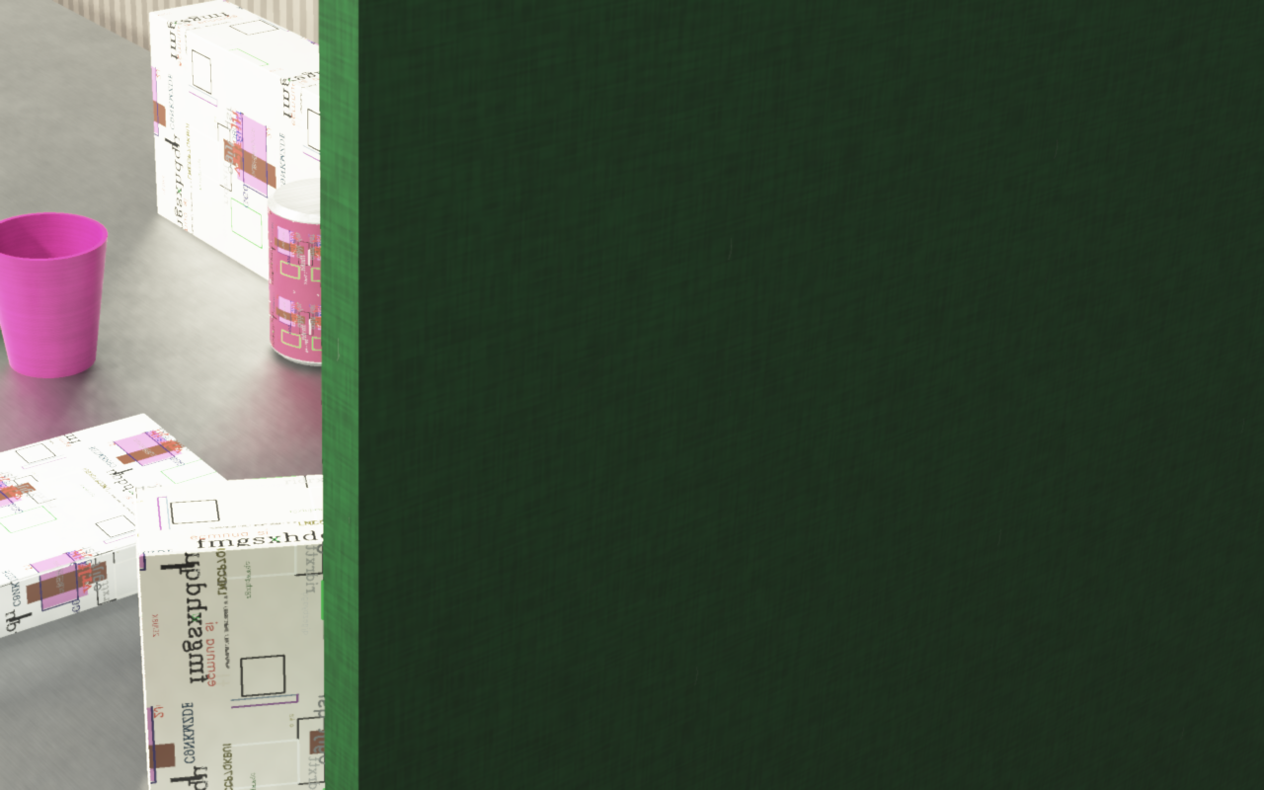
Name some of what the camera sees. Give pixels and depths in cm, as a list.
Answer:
- cup [51, 291]: 146.1 cm

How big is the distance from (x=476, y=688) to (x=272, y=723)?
292 millimetres

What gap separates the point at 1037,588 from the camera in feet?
3.332

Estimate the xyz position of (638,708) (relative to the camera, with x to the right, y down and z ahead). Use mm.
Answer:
(2, 117, 855)

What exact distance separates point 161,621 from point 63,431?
1.473 feet

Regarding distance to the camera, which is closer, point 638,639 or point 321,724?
point 638,639

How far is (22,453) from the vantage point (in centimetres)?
133.9

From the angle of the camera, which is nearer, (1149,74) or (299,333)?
(1149,74)

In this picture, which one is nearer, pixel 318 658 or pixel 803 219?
pixel 803 219

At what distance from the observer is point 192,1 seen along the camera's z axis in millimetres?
2375

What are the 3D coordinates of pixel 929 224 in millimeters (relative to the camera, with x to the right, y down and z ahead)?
(113, -64, 863)

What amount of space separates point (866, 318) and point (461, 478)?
0.191 m

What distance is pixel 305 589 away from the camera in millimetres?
1026

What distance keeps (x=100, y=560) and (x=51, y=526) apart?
4.2 centimetres

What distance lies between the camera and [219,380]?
4.945 ft

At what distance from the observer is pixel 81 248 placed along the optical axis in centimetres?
151.8

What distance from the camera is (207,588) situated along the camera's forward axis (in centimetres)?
101.5

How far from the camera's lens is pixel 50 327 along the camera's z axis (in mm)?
1476
